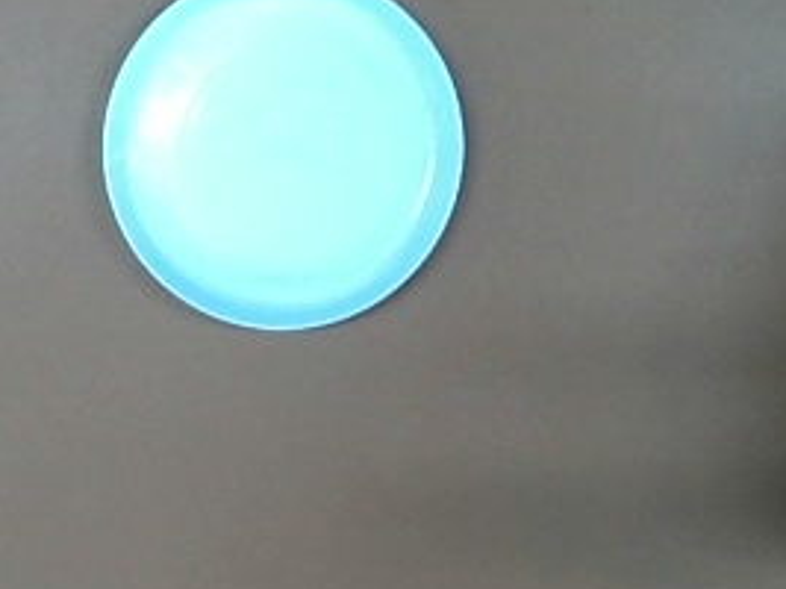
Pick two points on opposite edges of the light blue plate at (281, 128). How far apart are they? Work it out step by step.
True size ≈ 18.5 cm
Edge pixels: (104, 147), (463, 147)
Size in pixels = 463 - 104 = 359 px
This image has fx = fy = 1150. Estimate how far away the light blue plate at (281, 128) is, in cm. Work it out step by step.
Distance = focal length * true size / size in pixels = 1150 * 18.5 / 359 = 59.3 cm
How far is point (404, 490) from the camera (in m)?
0.627
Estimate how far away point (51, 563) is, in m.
0.645
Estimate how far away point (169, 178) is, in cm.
60.3
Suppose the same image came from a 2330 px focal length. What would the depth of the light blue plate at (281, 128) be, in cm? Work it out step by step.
Distance = focal length * true size / size in pixels = 2330 * 18.5 / 359 = 120.1 cm
